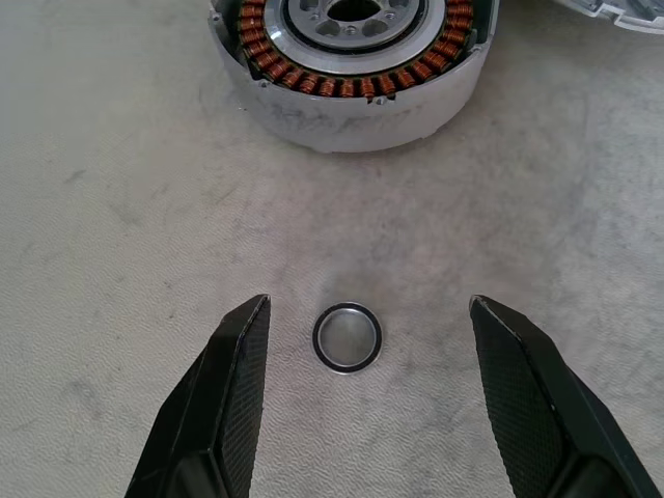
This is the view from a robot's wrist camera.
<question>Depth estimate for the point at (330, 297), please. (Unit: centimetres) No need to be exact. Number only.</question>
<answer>12</answer>
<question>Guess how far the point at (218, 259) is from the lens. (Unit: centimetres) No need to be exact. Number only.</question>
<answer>13</answer>
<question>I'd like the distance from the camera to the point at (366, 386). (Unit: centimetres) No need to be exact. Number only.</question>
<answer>11</answer>
